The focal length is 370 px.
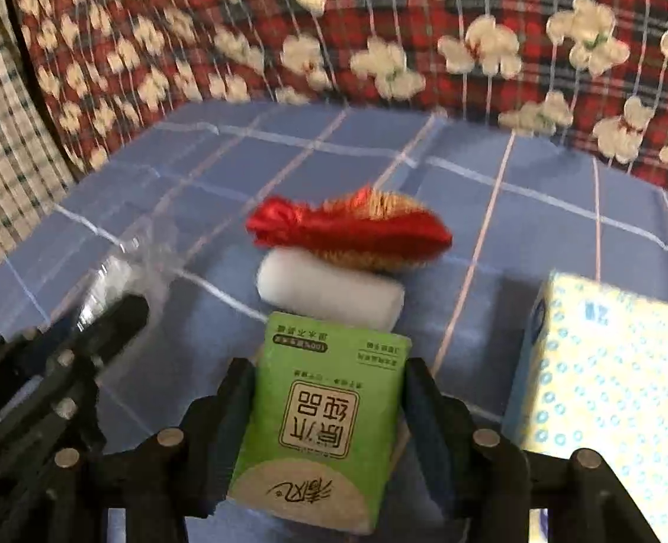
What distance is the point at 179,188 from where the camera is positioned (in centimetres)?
31.8

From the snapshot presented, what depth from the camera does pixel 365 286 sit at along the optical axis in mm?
183

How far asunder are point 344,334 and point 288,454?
4.3 cm

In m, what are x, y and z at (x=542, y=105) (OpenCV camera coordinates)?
(0.197, -0.155, 0.275)

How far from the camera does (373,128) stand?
34.1cm

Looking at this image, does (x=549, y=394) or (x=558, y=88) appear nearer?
(x=549, y=394)

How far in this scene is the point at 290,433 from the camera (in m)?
0.105

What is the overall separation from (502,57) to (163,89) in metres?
0.520

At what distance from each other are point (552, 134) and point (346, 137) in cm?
20.9

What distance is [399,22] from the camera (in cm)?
27.1

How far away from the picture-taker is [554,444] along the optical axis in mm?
96

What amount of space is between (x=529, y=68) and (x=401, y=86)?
13.2cm

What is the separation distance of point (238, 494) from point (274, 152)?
0.304 metres

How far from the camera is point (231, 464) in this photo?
0.085 metres

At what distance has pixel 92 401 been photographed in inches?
3.74

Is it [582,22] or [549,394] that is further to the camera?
[582,22]

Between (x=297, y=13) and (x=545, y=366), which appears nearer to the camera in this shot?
(x=545, y=366)

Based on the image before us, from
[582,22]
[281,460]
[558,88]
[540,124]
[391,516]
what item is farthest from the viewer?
[540,124]

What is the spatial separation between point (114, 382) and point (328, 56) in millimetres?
355

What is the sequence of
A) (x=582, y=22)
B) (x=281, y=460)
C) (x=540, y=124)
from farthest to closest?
(x=540, y=124)
(x=582, y=22)
(x=281, y=460)

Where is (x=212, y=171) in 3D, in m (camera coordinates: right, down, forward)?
(-0.117, -0.097, 0.330)

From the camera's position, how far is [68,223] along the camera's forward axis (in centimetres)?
31.2

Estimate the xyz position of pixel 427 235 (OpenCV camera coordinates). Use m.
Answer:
(0.041, -0.016, 0.158)
